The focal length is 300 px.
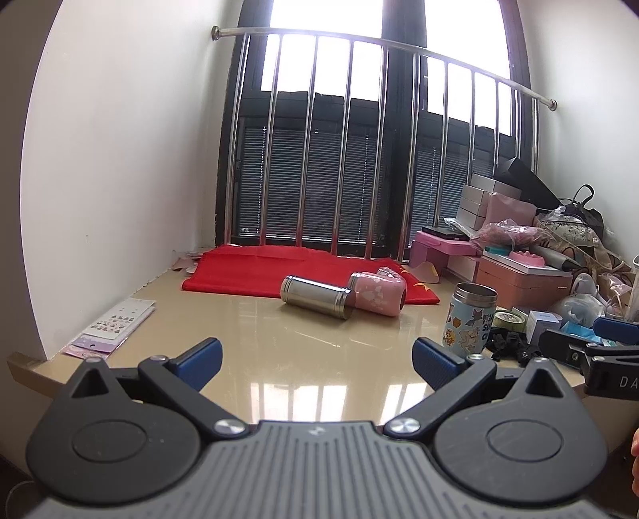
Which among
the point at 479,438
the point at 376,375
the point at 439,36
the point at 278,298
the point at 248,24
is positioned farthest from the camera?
the point at 439,36

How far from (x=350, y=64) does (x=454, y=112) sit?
19.26 inches

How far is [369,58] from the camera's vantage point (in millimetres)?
989

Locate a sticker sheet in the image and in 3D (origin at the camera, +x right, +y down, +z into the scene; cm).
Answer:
[112, 325], at (-38.0, 10.7, 44.6)

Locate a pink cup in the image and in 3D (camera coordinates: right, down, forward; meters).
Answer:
(377, 293), at (0.122, 0.055, 0.612)

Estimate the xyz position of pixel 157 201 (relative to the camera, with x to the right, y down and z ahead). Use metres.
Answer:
(-0.441, -0.180, 0.719)

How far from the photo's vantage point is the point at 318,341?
1.673 feet

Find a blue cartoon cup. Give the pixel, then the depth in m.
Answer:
[471, 321], 0.437 m

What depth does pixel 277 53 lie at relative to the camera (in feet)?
2.926

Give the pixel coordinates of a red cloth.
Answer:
(279, 271)

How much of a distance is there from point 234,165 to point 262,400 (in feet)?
2.928

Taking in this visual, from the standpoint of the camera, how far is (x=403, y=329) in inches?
22.65

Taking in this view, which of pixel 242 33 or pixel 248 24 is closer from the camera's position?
pixel 242 33

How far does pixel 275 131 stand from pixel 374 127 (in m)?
0.393

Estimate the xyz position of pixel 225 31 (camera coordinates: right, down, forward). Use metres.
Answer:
(-0.360, -0.906, 0.841)

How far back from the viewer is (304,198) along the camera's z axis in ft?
3.462

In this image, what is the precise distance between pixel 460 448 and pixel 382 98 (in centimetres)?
116.3

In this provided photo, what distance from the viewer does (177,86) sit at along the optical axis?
27.13 inches

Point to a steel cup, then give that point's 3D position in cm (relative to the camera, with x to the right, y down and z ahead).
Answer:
(317, 296), at (-0.3, 6.0, 60.6)

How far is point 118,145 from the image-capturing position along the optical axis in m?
0.480

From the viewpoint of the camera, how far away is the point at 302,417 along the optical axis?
323mm

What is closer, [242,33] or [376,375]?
[376,375]
